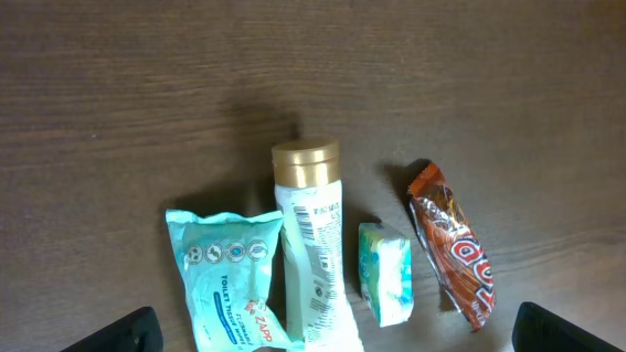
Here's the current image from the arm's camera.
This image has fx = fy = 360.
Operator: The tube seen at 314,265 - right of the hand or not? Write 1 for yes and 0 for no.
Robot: 0
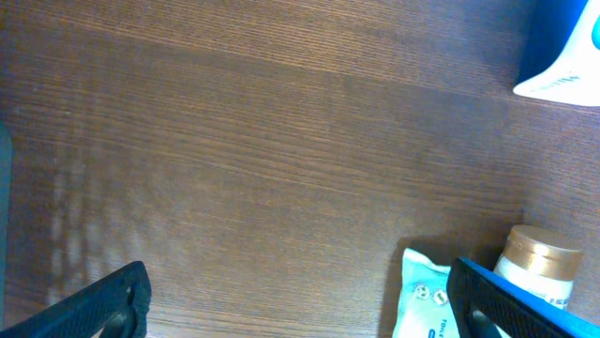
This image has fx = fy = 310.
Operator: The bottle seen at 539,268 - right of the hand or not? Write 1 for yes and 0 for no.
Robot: 1
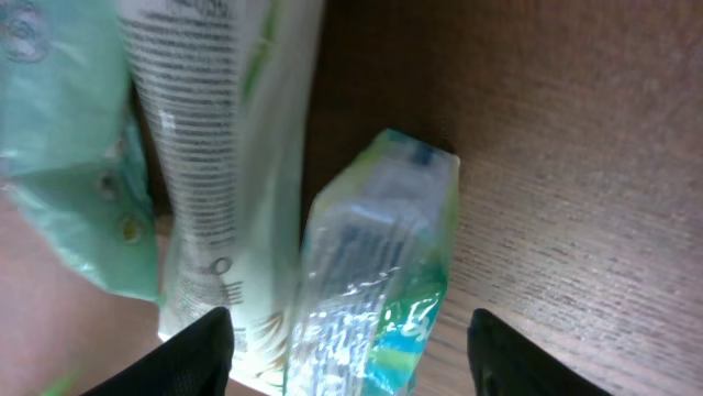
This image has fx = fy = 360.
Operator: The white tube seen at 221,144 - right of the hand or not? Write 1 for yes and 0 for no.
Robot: 0
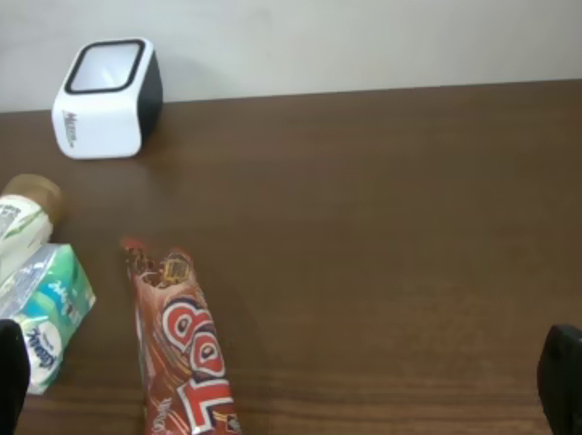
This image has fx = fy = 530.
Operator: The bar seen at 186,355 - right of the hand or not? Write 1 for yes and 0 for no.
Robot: 0
